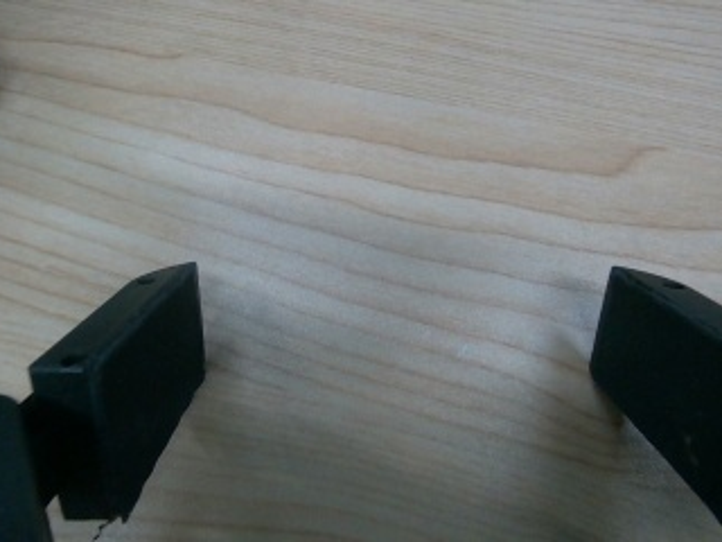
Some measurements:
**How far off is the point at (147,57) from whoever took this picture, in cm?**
About 14.3 cm.

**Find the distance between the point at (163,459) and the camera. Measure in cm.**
Somewhere near 9.2 cm.

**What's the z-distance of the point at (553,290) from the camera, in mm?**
Somewhere near 110 mm.

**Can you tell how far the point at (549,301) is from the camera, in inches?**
Close to 4.3 in.

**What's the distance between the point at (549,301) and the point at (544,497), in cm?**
I get 4.0 cm.

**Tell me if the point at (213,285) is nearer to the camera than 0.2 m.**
yes

